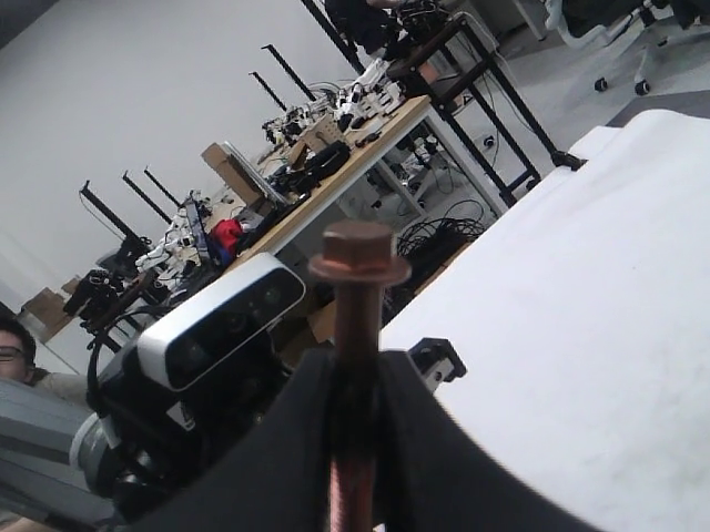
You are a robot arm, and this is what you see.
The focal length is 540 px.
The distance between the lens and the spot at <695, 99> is 681 mm.
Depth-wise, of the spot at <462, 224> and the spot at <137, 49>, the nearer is the spot at <462, 224>.
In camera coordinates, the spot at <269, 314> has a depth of 239 mm.
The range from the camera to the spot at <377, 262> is 99 mm.
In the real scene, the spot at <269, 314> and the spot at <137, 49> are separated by 3837 mm, point to point.
